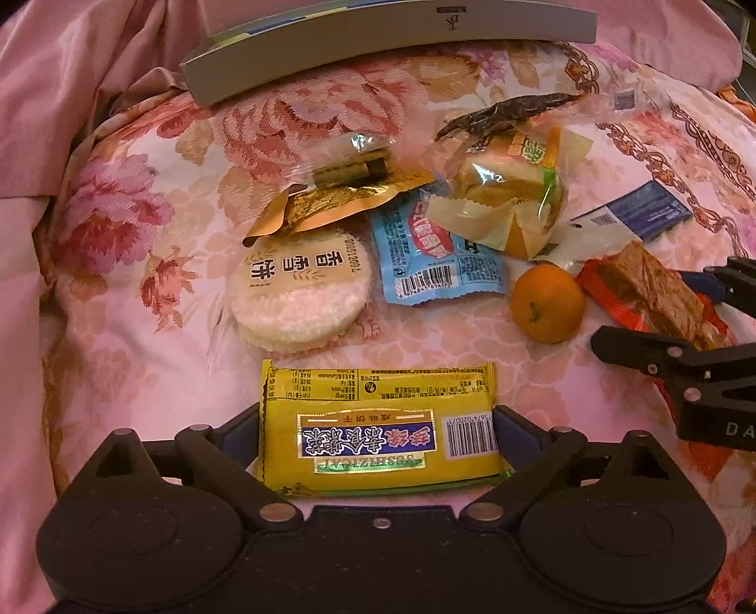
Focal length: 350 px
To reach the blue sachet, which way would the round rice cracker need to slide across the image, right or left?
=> right
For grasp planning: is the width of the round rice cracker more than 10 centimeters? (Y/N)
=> N
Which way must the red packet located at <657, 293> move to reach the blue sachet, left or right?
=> left
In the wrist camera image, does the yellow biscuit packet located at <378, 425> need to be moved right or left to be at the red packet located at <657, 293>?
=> right
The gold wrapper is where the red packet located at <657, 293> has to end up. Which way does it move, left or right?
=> left
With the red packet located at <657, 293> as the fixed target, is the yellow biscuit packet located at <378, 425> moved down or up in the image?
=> up
